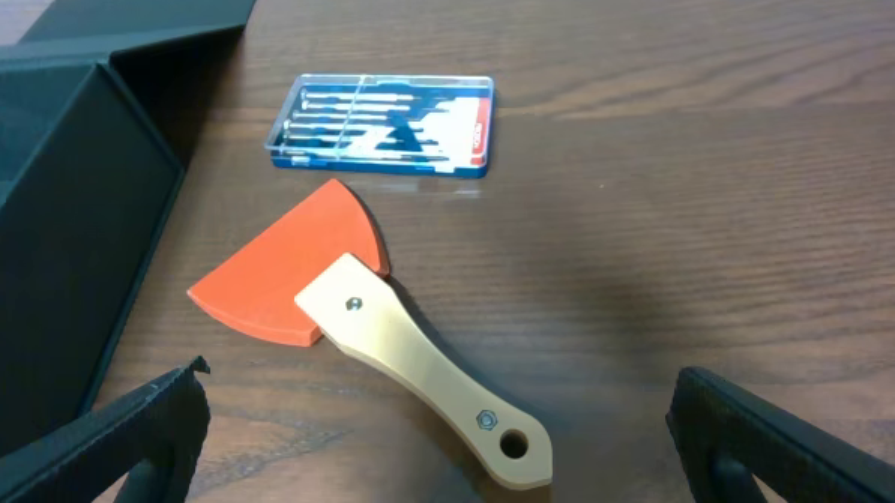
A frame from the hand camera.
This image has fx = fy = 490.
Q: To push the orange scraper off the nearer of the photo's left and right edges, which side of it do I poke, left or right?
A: Right.
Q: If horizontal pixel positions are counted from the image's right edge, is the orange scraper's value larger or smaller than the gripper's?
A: Larger.
